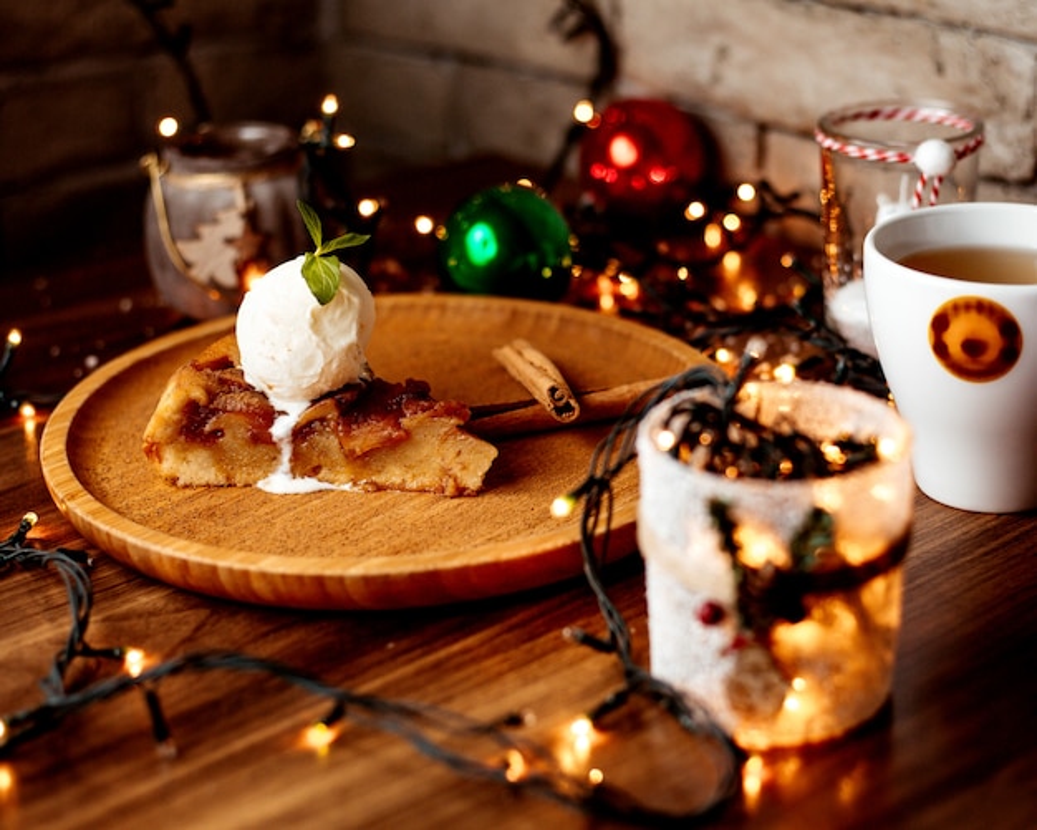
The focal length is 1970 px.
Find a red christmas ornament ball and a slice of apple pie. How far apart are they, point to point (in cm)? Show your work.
Red christmas ornament ball: pixel (641, 158), depth: about 96.5 cm
Slice of apple pie: pixel (313, 438), depth: about 70.8 cm
Difference in the image plane: about 18.9 cm
Depth difference = 96.5 - 70.8 = 25.7 cm
Distance = sqrt(difference in the image plane^2 + depth difference^2) = sqrt(18.9^2 + 25.7^2) = 31.9 cm
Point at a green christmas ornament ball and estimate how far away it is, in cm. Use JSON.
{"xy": [507, 244], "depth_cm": 85.2}
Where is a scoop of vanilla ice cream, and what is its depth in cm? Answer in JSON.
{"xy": [303, 335], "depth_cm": 70.1}
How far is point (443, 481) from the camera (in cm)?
69.9
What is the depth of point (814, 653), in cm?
56.4
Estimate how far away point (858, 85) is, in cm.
92.1
